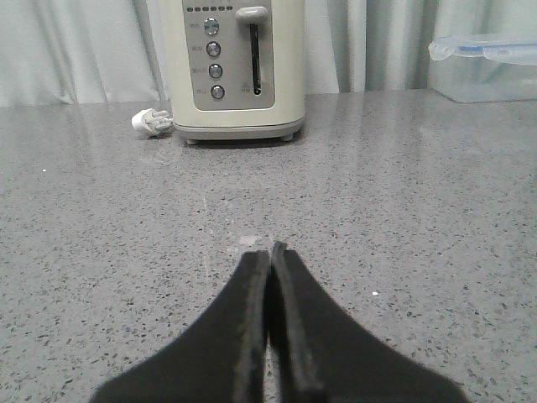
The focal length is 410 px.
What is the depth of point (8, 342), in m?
0.206
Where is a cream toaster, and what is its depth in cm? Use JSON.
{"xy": [235, 71], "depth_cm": 40.8}
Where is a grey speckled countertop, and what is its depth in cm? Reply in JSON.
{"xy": [402, 211], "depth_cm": 30.9}
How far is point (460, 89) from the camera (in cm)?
56.9
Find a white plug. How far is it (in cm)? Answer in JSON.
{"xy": [152, 122], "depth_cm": 48.1}
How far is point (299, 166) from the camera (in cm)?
39.7
